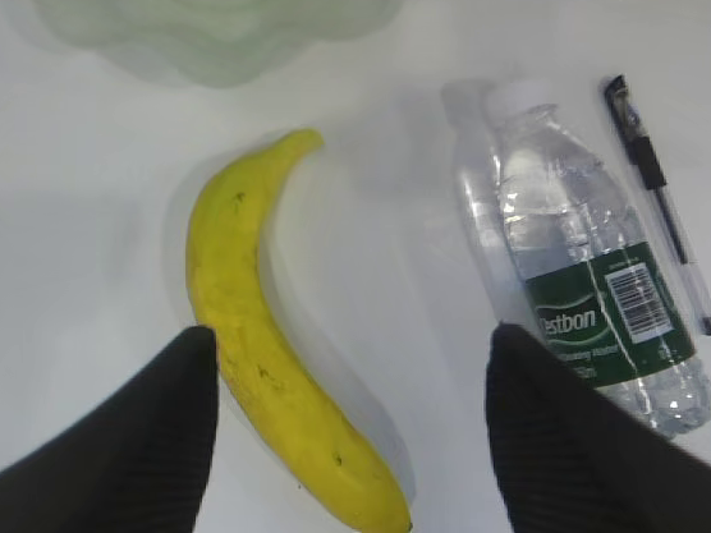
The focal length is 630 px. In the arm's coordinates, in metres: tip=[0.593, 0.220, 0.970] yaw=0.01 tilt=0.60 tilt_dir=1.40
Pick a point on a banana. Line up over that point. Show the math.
Banana: pixel (253, 315)
Going straight down, the gripper lands at: (301, 356)
Gap right in the picture ≈ -0.022 m
Gap up in the picture ≈ 0.018 m
Picture right, in the arm's axes = (cos(yaw), sin(yaw)) = (cos(0.01), sin(0.01)) = (1.000, 0.010)
Picture up, in the arm's axes = (-sin(yaw), cos(yaw)) = (-0.010, 1.000)
Move = gap right × picture right + gap up × picture up = -0.022 × (1.000, 0.010) + 0.018 × (-0.010, 1.000) = (-0.022, 0.018) m
Goal = tip + move = (0.593, 0.220) + (-0.022, 0.018) = (0.571, 0.238) m
Distance to move = √((-0.022)² + 0.018²) = 0.028 m
Lined up before moving (within 0.02 m)? 0.028 ≥ 0.02, so no
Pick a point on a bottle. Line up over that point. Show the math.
Bottle: pixel (586, 290)
Going straight down, the gripper lands at: (301, 356)
Gap right in the picture ≈ 0.122 m
Gap up in the picture ≈ 0.031 m
Picture right, in the arm's axes = (cos(yaw), sin(yaw)) = (cos(0.01), sin(0.01)) = (1.000, 0.010)
Picture up, in the arm's axes = (-sin(yaw), cos(yaw)) = (-0.010, 1.000)
Move = gap right × picture right + gap up × picture up = 0.122 × (1.000, 0.010) + 0.031 × (-0.010, 1.000) = (0.122, 0.032) m
Goal = tip + move = (0.593, 0.220) + (0.122, 0.032) = (0.715, 0.252) m
Distance to move = √(0.122² + 0.032²) = 0.126 m
Lined up before moving (within 0.02 m)? 0.126 ≥ 0.02, so no
